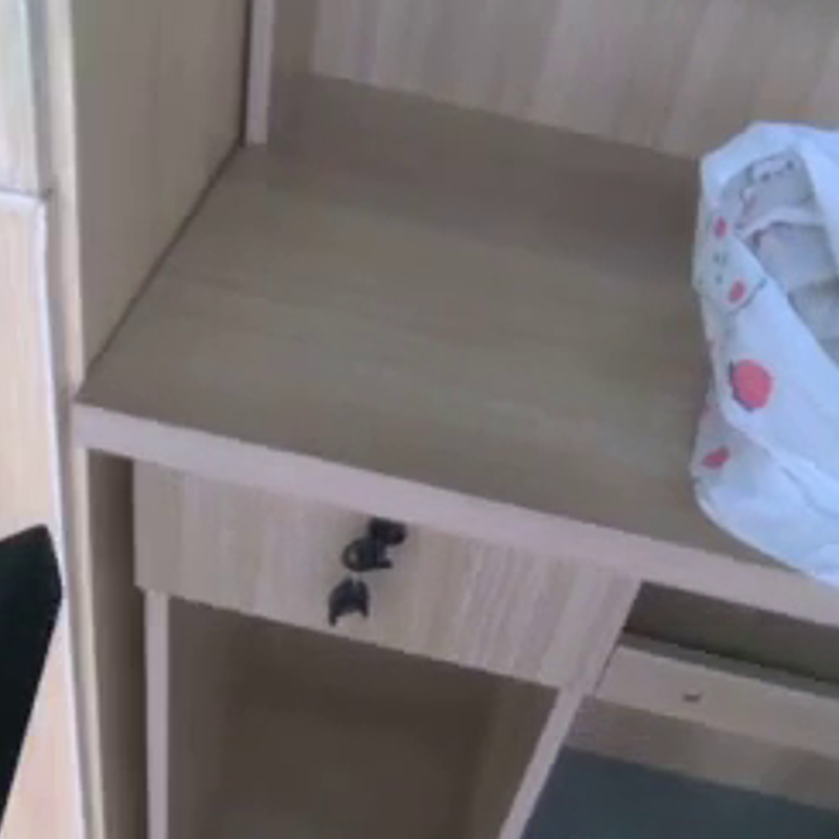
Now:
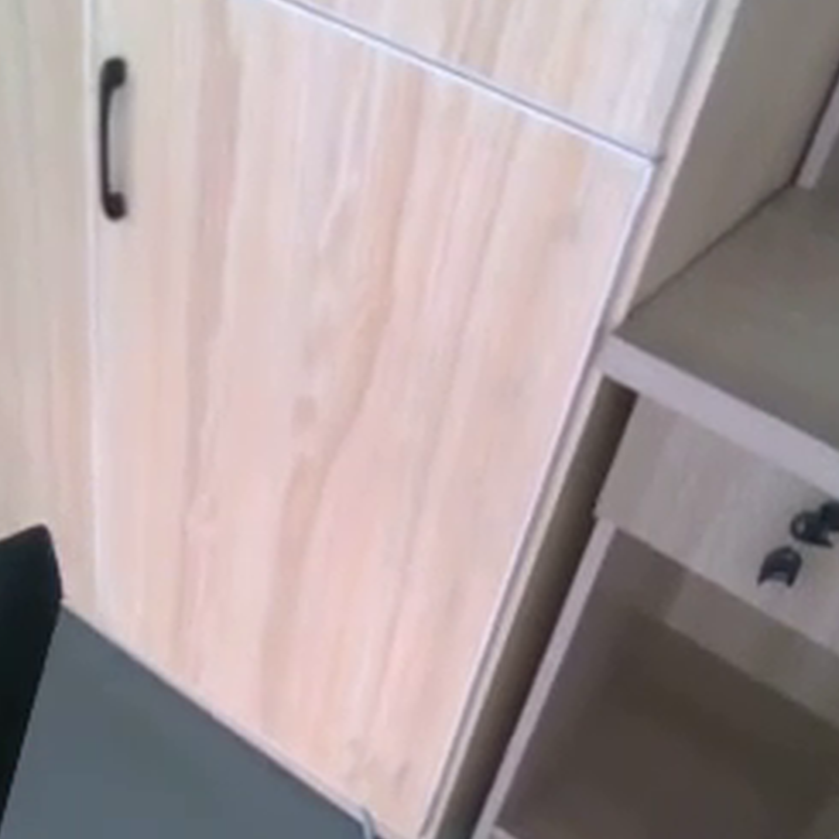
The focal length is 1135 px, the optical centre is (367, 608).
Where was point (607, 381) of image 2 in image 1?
[93, 454]
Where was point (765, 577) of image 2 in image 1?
[338, 612]
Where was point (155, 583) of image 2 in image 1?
out of view
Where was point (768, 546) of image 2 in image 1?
[330, 581]
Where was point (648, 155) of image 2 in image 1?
[33, 192]
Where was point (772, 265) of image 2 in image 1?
[241, 252]
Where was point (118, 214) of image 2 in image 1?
out of view
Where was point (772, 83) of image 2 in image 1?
[163, 58]
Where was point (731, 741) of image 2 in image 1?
[379, 706]
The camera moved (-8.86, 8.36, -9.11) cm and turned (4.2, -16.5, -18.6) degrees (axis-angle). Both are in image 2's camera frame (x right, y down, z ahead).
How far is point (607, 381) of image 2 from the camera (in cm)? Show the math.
In image 1: (93, 454)
Lens distortion: small
Corrected for the turn = (93, 454) rotated by (-4.2, 16.5, 18.6) degrees = (468, 515)
Disparity in x = 468 - 607 = -139 px
Pixels from centre = 468 - 367 = 101 px
Depth = (focal length * move right - pixels from centre * move ahead) / disparity = (1135 * (-8.86) - 101 * (-9.11)) / (-139) = (-10056.1 - (-920.11)) / (-139) = -9135.99 / (-139) = 65.7 cm
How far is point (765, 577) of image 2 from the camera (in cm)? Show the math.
In image 1: (338, 612)
Lens distortion: small
Corrected for the turn = (338, 612) rotated by (-4.2, 16.5, 18.6) degrees = (653, 740)
Disparity in y = 740 - 577 = 163 px
Pixels from centre = 740 - 608 = 132 px
Depth = (focal length * move down - pixels from centre * move ahead) / disparity = (1135 * 8.36 - 132 * (-9.11)) / 163 = (9488.6 - (-1202.52)) / 163 = 10691.12 / 163 = 65.6 cm
